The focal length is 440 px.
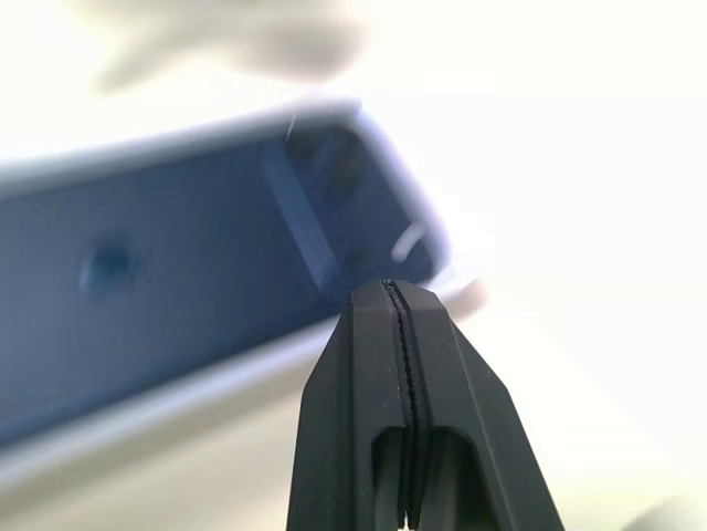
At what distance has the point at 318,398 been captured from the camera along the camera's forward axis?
0.06 m

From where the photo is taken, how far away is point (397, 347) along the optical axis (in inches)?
2.71

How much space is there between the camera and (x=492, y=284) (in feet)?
0.55

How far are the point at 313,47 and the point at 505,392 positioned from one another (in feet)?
0.66

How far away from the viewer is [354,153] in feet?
0.60

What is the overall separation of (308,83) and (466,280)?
116 mm

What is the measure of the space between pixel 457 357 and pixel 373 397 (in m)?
0.02

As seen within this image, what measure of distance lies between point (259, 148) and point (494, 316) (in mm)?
113

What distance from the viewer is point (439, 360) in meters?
0.07

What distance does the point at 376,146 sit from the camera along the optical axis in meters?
0.19

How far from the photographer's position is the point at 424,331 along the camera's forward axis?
7.2cm

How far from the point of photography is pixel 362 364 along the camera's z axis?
0.07 meters

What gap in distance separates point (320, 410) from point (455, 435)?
0.74 inches

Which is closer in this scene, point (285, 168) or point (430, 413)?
point (430, 413)

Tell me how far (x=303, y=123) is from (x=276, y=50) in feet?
0.16

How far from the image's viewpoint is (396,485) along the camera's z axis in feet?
0.20

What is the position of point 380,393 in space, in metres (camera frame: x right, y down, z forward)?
(0.005, 0.018, 0.062)

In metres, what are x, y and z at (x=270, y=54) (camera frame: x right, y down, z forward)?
(-0.037, -0.100, 0.207)

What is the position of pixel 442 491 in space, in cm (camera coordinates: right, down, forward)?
(1.3, 3.2, 6.1)

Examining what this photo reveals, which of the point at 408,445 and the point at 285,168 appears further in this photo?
the point at 285,168
